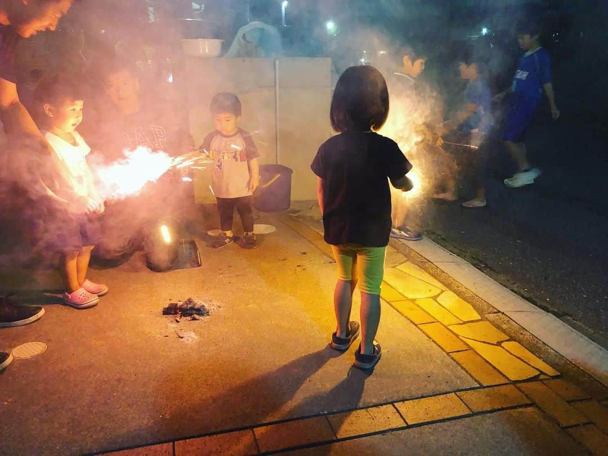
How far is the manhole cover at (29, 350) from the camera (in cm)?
322.5
